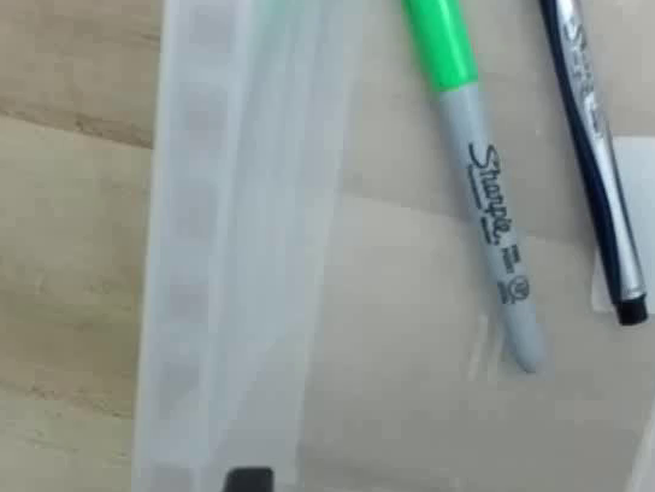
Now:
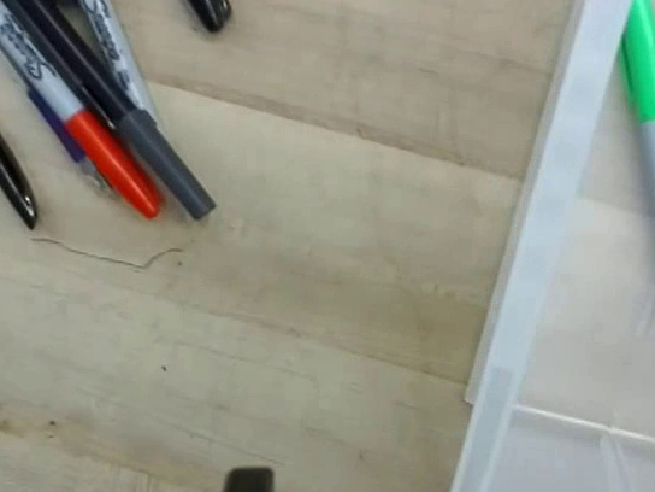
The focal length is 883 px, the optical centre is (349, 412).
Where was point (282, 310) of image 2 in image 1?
[18, 364]
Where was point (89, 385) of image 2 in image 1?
out of view
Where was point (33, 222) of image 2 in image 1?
out of view
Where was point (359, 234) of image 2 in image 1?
[100, 261]
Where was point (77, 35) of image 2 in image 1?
out of view
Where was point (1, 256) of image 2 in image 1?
out of view
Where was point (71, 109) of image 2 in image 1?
out of view
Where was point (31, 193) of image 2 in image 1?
out of view
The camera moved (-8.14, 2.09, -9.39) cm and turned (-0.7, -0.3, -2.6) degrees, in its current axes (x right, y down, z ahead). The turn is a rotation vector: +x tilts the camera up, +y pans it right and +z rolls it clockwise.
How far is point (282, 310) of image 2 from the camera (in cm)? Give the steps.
Match in image 1: (18, 364)
Lens distortion: small
Corrected for the turn = (18, 364) rotated by (0.7, 0.3, 2.6) degrees = (26, 338)
Parallax in x = 26 - 282 = -256 px
Pixels from centre = 26 - 349 = -323 px
Depth = (focal length * move right - pixels from centre * move ahead) / parallax = (883 * (-8.14) - (-323) * (-9.39)) / (-256) = (-7187.62 - 3032.97) / (-256) = -10220.59 / (-256) = 39.9 cm
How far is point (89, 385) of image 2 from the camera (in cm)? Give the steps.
Match in image 1: out of view, so can't triangulate
Estimated depth ≈ 43.0 cm
